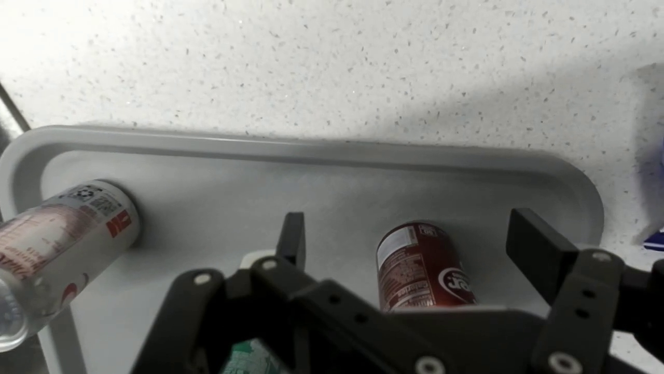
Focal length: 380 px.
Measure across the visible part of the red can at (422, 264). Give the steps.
Actual span ≈ 5.2 cm
Endpoints: (377, 268), (460, 262)
Span in the image = √((460 − 377)² + (268 − 262)²) = 83 px
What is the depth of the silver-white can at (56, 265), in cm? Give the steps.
Actual span ≈ 5.4 cm
Endpoints: (13, 218), (80, 291)
Span in the image = √((80 − 13)² + (291 − 218)²) = 99 px
Distance from the camera = focal length × actual span / span in the image = 380 × 5.4 / 99 = 20.7 cm
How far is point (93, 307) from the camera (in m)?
0.32
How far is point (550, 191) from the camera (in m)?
0.26
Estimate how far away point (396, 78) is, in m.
0.24
